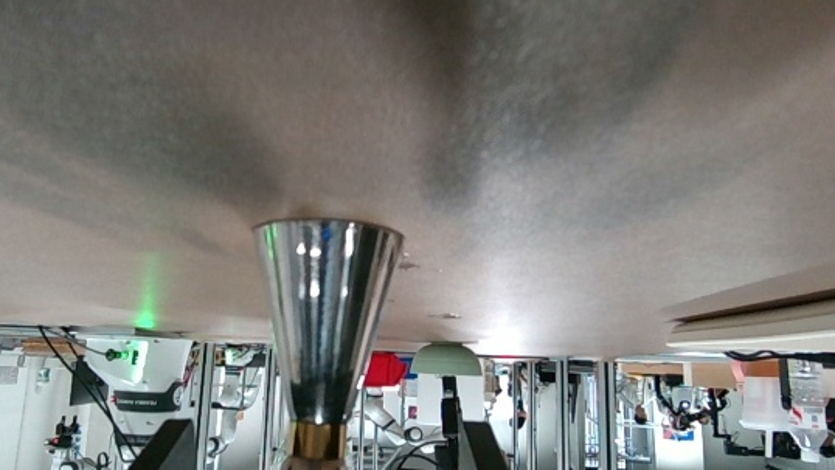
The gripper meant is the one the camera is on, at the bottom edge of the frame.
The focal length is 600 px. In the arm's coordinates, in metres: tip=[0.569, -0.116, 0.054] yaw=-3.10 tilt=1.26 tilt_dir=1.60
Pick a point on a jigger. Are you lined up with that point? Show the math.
Jigger: pixel (325, 328)
Going straight down, the gripper lands at: (332, 247)
Error right in the image ≈ 0.000 m
Error up in the image ≈ 0.022 m, ignoring height (the point only appears below the landing spot because of the viewpoint)
Image right, in the arm's axes = (cos(yaw), sin(yaw)) = (cos(-3.10), sin(-3.10)) = (-0.999, -0.042)
Image up, in the arm's axes = (-sin(yaw), cos(yaw)) = (0.042, -0.999)
Move = error right × image right + error up × image up = 0.000 × (-0.999, -0.042) + 0.022 × (0.042, -0.999) = (0.001, -0.022) m
Target = tip + move = (0.569, -0.116) + (0.001, -0.022) = (0.570, -0.138) m
Length of the move = √(0.001² + (-0.022)²) = 0.022 m
Lined up (within 0.02 m)? 0.022 ≥ 0.02, so no
